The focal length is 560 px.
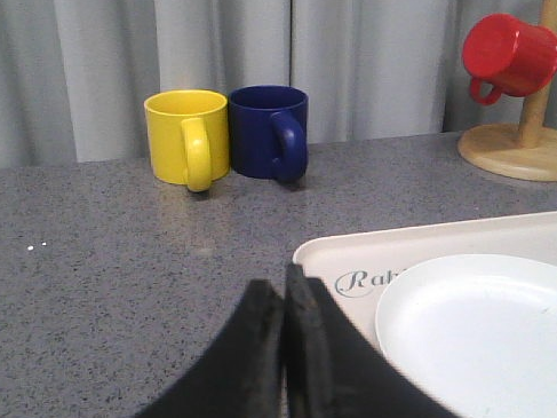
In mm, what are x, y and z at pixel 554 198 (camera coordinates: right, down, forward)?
(276, -11, 563)

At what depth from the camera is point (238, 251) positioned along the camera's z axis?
1.601 feet

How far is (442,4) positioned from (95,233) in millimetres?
450

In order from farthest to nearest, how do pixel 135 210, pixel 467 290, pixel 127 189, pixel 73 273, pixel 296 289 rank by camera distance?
1. pixel 127 189
2. pixel 135 210
3. pixel 73 273
4. pixel 467 290
5. pixel 296 289

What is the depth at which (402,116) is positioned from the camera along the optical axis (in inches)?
27.72

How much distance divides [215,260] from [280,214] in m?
0.097

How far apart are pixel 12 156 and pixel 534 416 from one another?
58.8 centimetres

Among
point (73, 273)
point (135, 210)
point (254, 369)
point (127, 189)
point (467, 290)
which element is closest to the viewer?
point (254, 369)

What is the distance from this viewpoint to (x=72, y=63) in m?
0.604

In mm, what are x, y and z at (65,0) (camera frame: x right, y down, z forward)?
(-218, -213, 572)

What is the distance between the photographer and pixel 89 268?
46.8 cm

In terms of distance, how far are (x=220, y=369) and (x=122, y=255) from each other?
1.384ft

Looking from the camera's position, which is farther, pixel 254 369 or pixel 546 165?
pixel 546 165

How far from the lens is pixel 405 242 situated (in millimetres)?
492

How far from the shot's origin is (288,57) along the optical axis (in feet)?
2.141

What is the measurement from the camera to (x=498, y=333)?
390 mm

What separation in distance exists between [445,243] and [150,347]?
26.4cm

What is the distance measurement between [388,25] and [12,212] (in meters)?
0.453

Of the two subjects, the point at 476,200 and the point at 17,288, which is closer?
the point at 17,288

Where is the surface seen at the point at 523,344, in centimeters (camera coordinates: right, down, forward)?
(16.4, 9.0, 38.0)

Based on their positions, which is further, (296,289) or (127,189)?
(127,189)

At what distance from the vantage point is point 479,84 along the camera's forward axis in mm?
586

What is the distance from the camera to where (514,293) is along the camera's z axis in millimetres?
422
